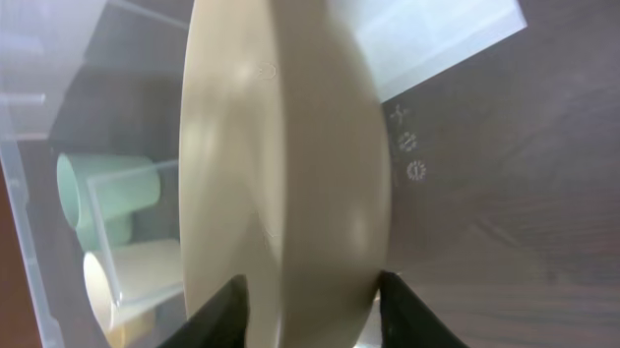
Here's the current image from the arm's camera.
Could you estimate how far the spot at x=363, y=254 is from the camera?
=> 0.085 meters
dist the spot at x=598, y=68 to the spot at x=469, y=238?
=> 0.082 meters
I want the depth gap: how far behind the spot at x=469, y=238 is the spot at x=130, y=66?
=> 0.086 meters
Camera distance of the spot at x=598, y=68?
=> 0.114 meters
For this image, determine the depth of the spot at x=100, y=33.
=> 0.201 meters
